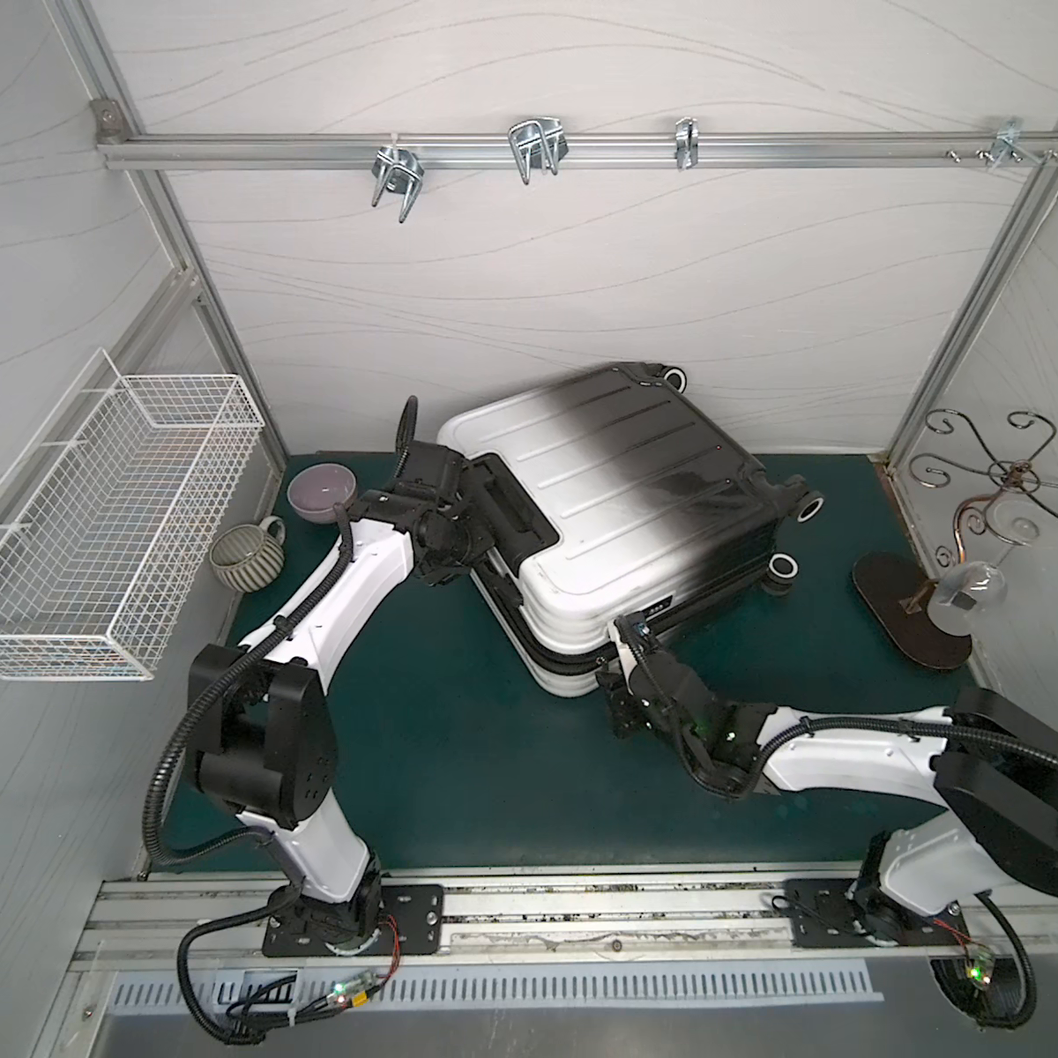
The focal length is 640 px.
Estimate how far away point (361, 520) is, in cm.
61.4
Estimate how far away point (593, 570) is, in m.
0.79
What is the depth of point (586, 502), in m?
0.85
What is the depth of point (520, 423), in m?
0.95
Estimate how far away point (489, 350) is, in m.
1.09
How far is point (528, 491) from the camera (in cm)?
86.0
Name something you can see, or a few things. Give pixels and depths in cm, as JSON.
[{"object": "metal scroll glass stand", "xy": [888, 588], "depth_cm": 106.7}]
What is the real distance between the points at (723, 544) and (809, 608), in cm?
28.7
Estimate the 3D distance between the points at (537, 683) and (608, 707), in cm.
17.5
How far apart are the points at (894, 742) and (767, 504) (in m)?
0.41
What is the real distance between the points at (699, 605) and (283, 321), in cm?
79.2
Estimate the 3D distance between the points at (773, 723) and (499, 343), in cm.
75.0
